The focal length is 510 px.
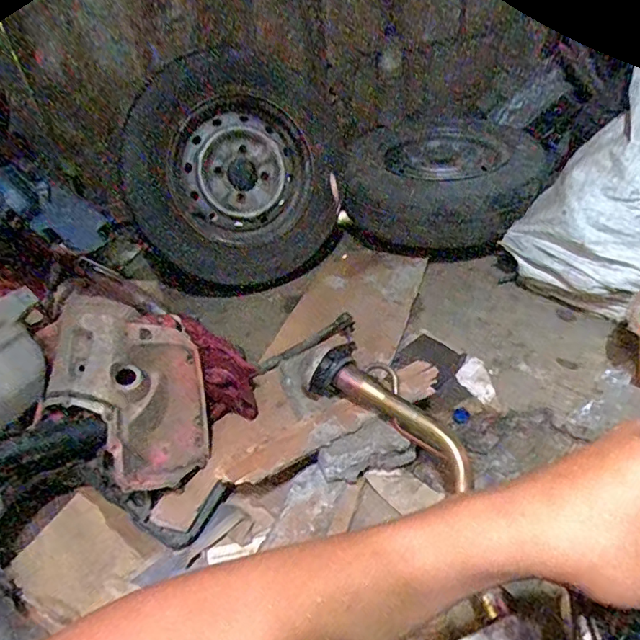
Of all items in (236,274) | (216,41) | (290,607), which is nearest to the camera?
(290,607)

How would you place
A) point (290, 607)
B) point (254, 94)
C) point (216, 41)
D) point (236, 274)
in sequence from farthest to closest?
1. point (236, 274)
2. point (254, 94)
3. point (216, 41)
4. point (290, 607)

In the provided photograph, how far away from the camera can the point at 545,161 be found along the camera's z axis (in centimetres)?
138.8

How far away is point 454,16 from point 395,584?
1.493 metres

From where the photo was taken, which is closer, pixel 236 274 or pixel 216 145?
pixel 216 145

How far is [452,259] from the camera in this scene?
4.482 feet

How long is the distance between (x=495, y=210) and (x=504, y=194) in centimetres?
4.9

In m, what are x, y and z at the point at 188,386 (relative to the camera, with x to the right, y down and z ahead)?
(-0.241, 0.122, 0.935)

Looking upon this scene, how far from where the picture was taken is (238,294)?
1.354 m

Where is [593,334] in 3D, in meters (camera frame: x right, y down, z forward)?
(0.607, 0.033, 1.133)

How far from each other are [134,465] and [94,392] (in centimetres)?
13.7

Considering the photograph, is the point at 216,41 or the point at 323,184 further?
the point at 323,184

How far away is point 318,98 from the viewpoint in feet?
4.321

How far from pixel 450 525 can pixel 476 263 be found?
1202mm

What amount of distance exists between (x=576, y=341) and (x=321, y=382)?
0.611 meters

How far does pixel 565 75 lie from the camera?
1425mm

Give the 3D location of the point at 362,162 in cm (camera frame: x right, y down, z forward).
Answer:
(11.6, -43.2, 140.0)

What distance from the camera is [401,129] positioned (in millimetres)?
1417

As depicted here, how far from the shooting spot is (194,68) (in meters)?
1.016

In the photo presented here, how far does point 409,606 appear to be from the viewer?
22.9cm

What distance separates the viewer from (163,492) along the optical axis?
0.837 metres

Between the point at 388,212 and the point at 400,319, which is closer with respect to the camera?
the point at 400,319

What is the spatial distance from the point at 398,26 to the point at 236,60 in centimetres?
49.9
